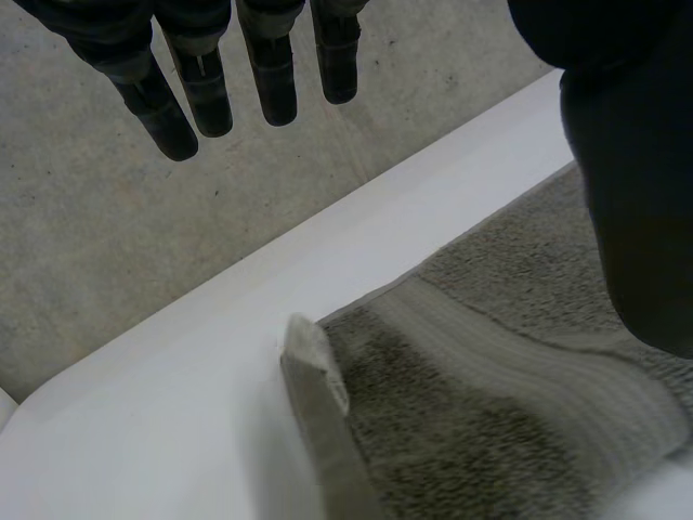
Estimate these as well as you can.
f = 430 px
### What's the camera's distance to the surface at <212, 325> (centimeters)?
Maybe 46.2 centimeters.

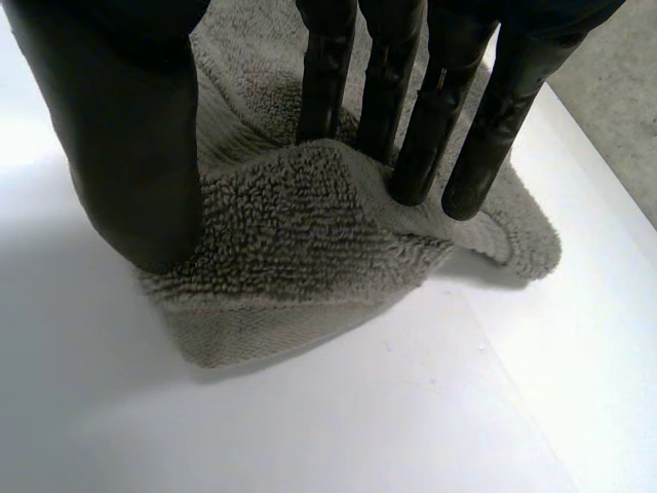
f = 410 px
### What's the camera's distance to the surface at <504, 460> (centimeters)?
Maybe 16.9 centimeters.

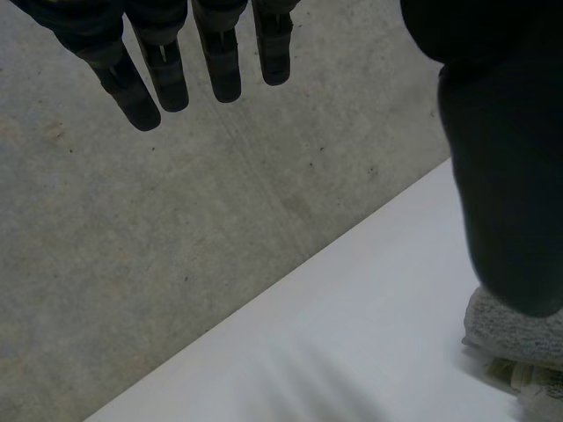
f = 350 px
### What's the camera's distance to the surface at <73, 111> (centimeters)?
Maybe 53.9 centimeters.

